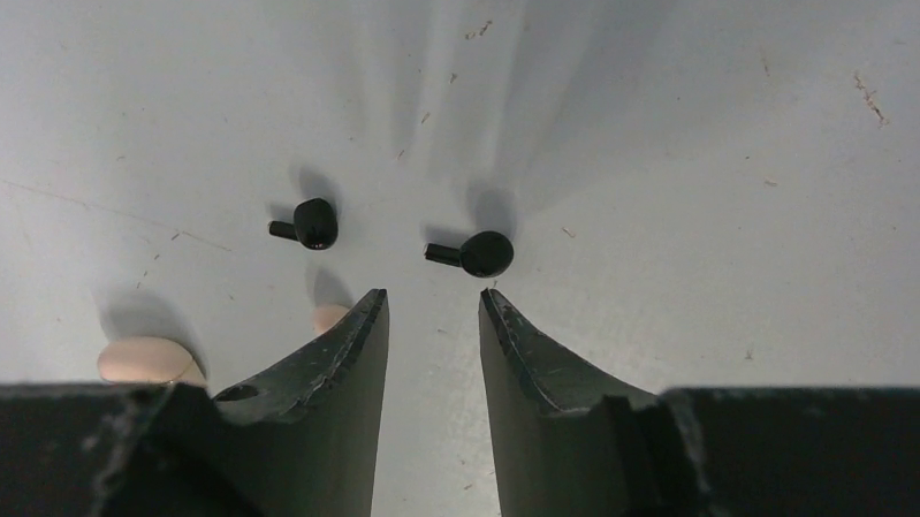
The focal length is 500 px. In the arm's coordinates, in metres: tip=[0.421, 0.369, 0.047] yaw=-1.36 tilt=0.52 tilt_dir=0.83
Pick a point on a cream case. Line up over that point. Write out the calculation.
Cream case: at (145, 360)
Going straight down, the gripper lands at: (456, 262)
Offset right in the picture ≈ -0.146 m
Offset up in the picture ≈ -0.072 m
Picture right, in the arm's axes = (cos(yaw), sin(yaw)) = (cos(-1.36), sin(-1.36)) = (0.209, -0.978)
Picture up, in the arm's axes = (-sin(yaw), cos(yaw)) = (0.978, 0.209)
Move = offset right * picture right + offset up * picture up = -0.146 * (0.209, -0.978) + (-0.072) * (0.978, 0.209) = (-0.101, 0.128) m
Goal = tip + move = (0.421, 0.369) + (-0.101, 0.128) = (0.320, 0.497) m
Length of the move = sqrt((-0.101)^2 + 0.128^2) = 0.163 m
Lined up before the move (within 0.02 m)? 0.163 >= 0.02, so no
